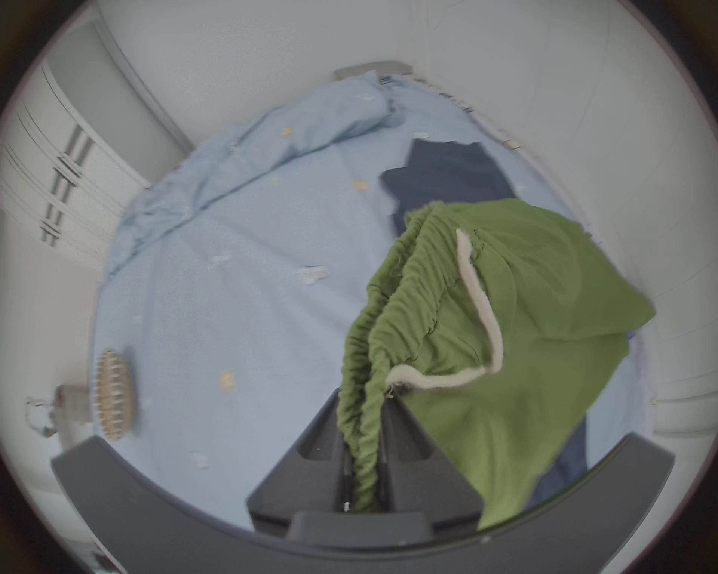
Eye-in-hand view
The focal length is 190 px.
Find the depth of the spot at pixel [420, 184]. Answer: 30.1 centimeters.
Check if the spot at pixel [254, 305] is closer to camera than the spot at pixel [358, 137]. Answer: Yes.
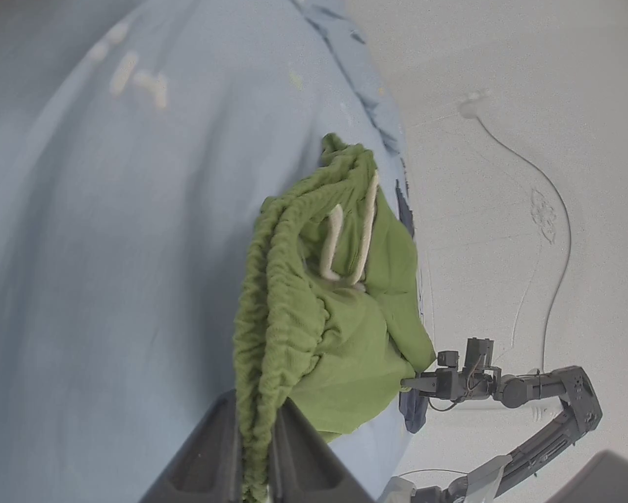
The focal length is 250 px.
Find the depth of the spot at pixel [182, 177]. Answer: 10.6 centimeters.
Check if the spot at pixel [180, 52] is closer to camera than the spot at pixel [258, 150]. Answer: Yes.
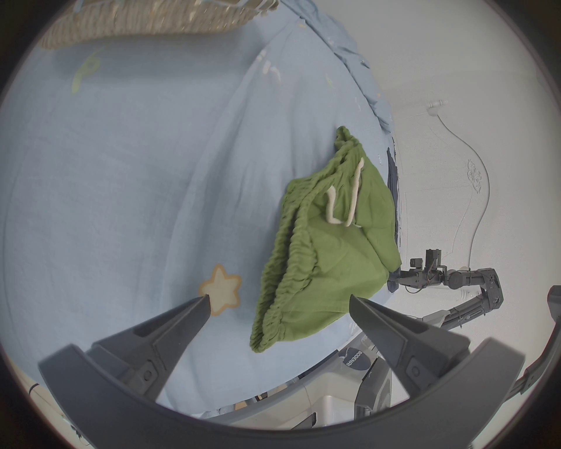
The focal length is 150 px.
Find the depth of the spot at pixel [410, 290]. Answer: 69.3 centimeters.
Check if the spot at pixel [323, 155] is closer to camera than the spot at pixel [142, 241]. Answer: No.
